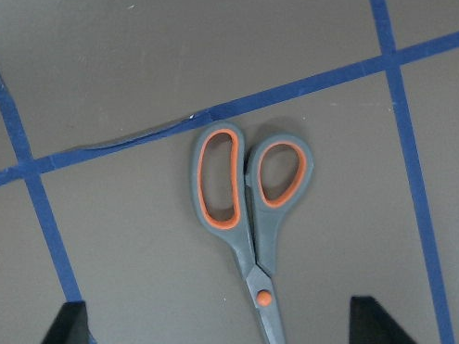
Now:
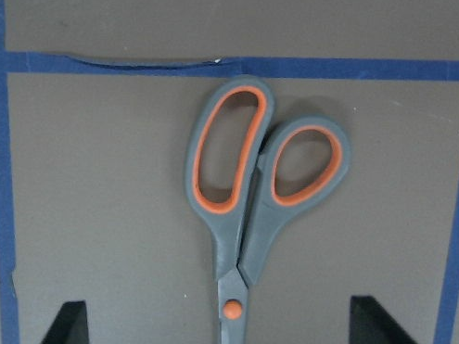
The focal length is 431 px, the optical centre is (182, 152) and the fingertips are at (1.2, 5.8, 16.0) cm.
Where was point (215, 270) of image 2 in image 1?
[241, 272]
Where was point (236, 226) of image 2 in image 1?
[246, 233]
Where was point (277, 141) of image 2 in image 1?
[255, 161]
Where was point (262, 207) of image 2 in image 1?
[260, 213]
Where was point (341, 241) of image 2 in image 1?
[328, 219]
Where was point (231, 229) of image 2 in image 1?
[242, 237]
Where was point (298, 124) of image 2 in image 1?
[265, 144]
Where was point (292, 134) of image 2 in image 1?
[264, 153]
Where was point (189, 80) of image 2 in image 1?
[175, 137]
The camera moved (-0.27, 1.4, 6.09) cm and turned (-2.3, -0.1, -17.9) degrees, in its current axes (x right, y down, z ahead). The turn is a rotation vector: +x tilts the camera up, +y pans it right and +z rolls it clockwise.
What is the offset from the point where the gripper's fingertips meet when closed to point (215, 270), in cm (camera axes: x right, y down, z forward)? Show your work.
In image 1: (241, 272)
Lens distortion: small
Corrected for the turn = (241, 272) rotated by (2.3, 0.1, 17.9) degrees = (204, 266)
Parallax in x = 204 − 215 = -11 px
Pixels from centre = 204 − 182 = 22 px
Depth = (focal length × move right − pixels from centre × move ahead) ÷ parallax = (431 × (-0.27) − 22 × 6.09) ÷ (-11) = (-116.37 − 133.98) ÷ (-11) = -250.35 ÷ (-11) = 22.8 cm
Right of the camera = (x − centre x) × depth ÷ focal length = (215 − 182) × 22.8 ÷ 431 = 1.7 cm
Down from the camera = (y − centre y) × depth ÷ focal length = (270 − 152) × 22.8 ÷ 431 = 6.2 cm
Offset = (right, down, depth) − fingertips = (1.7, 6.2, 22.8) − (1.2, 5.8, 16.0) = (0.5, 0.4, 6.8) cm
Between the fingers? no
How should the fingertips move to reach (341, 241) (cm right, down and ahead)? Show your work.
In image 1: (328, 219)
Lens distortion: small
Corrected for the turn = (328, 219) rotated by (2.3, 0.1, 17.9) degrees = (303, 243)
Parallax in x = 303 − 341 = -38 px
Pixels from centre = 303 − 182 = 121 px
Depth = (focal length × move right − pixels from centre × move ahead) ÷ parallax = (431 × (-0.27) − 121 × 6.09) ÷ (-38) = (-116.37 − 736.89) ÷ (-38) = -853.26 ÷ (-38) = 22.5 cm
Right of the camera = (x − centre x) × depth ÷ focal length = (341 − 182) × 22.5 ÷ 431 = 8.3 cm
Down from the camera = (y − centre y) × depth ÷ focal length = (241 − 152) × 22.5 ÷ 431 = 4.6 cm
Offset = (right, down, depth) − fingertips = (8.3, 4.6, 22.5) − (1.2, 5.8, 16.0) = (7.1, -1.2, 6.5) cm
Between the fingers? no
